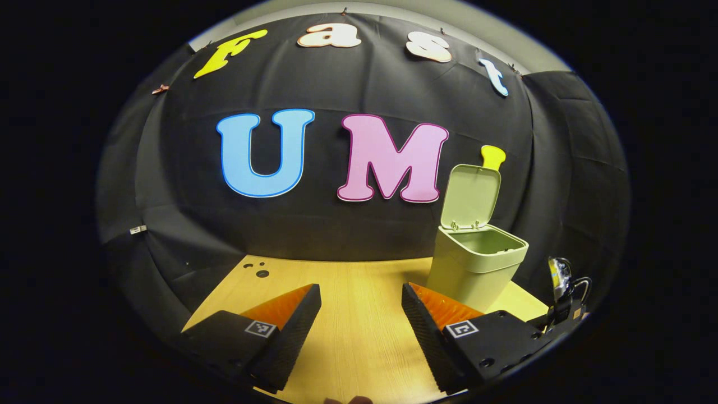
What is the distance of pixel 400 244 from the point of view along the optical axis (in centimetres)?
64.4

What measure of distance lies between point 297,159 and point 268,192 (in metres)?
0.14

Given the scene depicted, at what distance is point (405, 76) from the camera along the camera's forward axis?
429 millimetres

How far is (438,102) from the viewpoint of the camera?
0.48m

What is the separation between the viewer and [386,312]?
0.42m

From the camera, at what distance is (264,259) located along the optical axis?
61.6cm

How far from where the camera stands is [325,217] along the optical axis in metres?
0.56

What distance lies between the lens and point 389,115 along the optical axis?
475mm

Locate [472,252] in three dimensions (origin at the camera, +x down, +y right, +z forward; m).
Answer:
(0.094, 0.209, 0.280)

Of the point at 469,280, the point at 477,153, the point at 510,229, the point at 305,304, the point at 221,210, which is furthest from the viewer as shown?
the point at 510,229

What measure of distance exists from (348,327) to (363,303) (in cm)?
11.1

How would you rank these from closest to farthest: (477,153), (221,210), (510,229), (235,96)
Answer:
(235,96) → (221,210) → (477,153) → (510,229)

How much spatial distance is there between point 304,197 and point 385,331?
48.5cm

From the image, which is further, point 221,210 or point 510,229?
point 510,229

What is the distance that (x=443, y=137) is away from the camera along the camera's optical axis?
1.716ft

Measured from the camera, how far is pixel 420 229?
0.63 m

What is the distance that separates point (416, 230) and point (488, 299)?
38.3 cm

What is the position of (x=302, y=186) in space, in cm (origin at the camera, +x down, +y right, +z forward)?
(-7.4, -17.4, 50.8)

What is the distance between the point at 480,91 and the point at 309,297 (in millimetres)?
912

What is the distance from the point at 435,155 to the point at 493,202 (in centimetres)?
25.6

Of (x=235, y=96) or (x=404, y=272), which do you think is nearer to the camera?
(x=235, y=96)

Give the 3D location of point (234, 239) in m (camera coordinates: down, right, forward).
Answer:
(0.134, -0.464, 0.533)

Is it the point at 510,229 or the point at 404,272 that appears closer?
the point at 404,272
